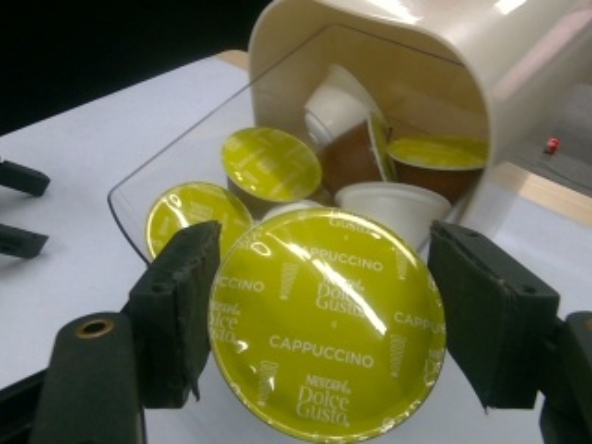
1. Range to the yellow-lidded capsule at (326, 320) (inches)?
3.3 inches
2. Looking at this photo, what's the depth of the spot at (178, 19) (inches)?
27.8 inches
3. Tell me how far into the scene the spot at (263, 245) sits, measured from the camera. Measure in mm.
89 millimeters
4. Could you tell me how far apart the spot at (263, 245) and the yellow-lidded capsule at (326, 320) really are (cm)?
2.1 centimeters
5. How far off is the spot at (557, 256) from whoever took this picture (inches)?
13.8 inches
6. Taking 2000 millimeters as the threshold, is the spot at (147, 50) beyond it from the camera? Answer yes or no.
no
